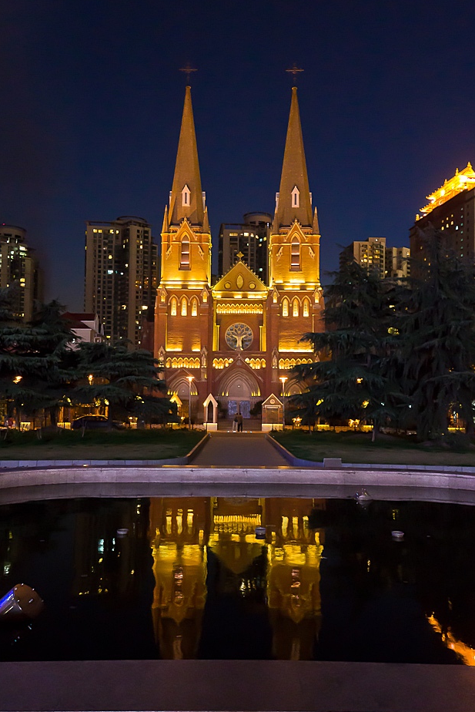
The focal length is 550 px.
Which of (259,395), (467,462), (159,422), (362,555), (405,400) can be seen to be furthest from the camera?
(259,395)

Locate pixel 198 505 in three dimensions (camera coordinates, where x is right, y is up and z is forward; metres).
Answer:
(-0.89, -3.36, 12.58)

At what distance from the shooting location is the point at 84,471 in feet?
47.3

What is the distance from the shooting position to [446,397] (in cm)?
2388

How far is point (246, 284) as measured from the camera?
196 ft

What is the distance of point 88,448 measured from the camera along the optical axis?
22.7 metres

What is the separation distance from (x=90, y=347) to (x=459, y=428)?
68.4 ft

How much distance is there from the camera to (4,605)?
21.4 feet

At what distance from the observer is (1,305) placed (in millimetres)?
25380

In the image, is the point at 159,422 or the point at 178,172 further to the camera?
the point at 178,172

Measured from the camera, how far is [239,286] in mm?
59576

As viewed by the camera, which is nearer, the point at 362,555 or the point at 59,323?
the point at 362,555

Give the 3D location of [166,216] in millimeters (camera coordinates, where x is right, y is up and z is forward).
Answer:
(-7587, 14989, 59369)

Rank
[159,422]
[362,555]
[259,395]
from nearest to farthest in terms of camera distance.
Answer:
[362,555] → [159,422] → [259,395]

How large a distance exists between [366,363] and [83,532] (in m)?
21.6

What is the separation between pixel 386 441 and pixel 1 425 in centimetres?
2287

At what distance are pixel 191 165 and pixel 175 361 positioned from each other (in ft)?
70.3

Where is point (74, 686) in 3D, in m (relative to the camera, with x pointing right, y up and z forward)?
(-1.14, -2.32, 3.92)

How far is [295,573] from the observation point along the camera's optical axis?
8202mm

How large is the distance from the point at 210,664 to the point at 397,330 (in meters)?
27.4

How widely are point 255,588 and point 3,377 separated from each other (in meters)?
20.1

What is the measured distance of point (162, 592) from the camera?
735 centimetres

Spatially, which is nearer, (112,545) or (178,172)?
(112,545)
